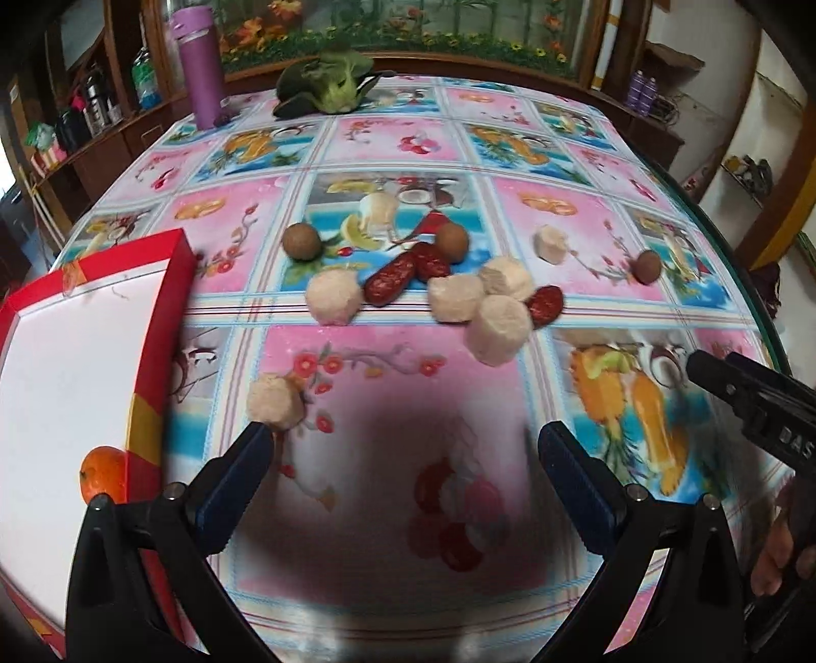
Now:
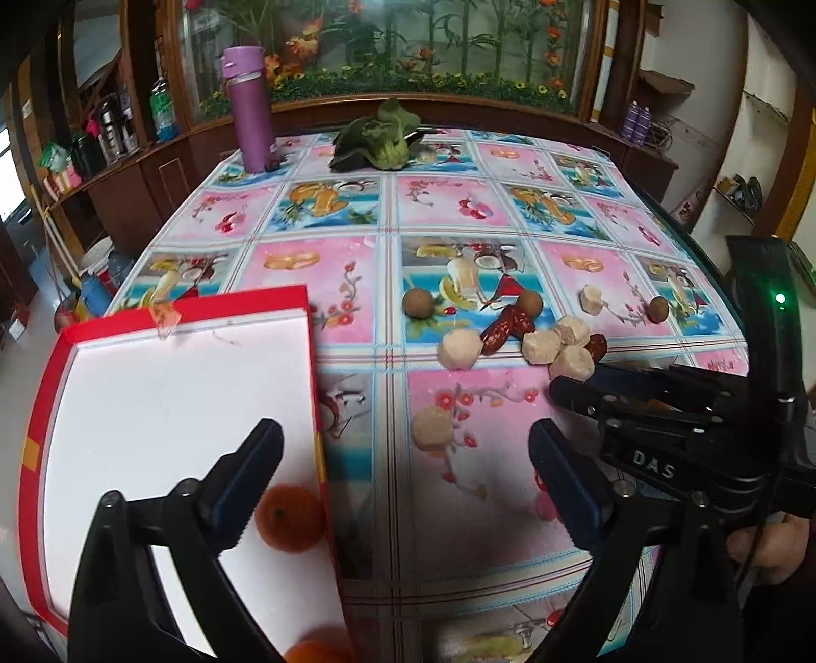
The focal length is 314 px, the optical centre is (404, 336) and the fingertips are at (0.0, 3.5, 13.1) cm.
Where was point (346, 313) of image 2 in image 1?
[228, 259]
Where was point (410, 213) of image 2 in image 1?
[339, 151]
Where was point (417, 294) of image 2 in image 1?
[298, 229]
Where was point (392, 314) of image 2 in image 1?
[275, 258]
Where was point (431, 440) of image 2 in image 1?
[259, 416]
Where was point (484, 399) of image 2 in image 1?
[358, 366]
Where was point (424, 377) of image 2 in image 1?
[288, 332]
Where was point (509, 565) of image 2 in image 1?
[354, 607]
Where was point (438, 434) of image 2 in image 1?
[267, 409]
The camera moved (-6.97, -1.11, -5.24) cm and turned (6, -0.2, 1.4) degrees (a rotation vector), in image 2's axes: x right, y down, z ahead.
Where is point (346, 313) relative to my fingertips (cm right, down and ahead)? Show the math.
Match in image 1: (228, 259)
Lens distortion: too large to triangulate
Depth by eye ≈ 23.2 cm
Right of the camera = (x − centre x) × depth / focal length = (346 − 404) × 23.2 / 314 = -4.3 cm
Down from the camera = (y − centre y) × depth / focal length = (313 − 336) × 23.2 / 314 = -1.7 cm
Offset = (right, down, depth) − fingertips = (-4.3, -1.7, 23.2) − (0.0, 3.5, 13.1) = (-4.3, -5.2, 10.1) cm
Between the fingers? no
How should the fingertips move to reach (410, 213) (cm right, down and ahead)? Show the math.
Match in image 1: (339, 151)
Lens distortion: too large to triangulate
Depth by eye ≈ 32.2 cm
Right of the camera ≈ 0.6 cm
Down from the camera ≈ -13.3 cm
Offset = (right, down, depth) − fingertips = (0.6, -13.3, 32.2) − (0.0, 3.5, 13.1) = (0.6, -16.8, 19.1) cm
Between the fingers? no
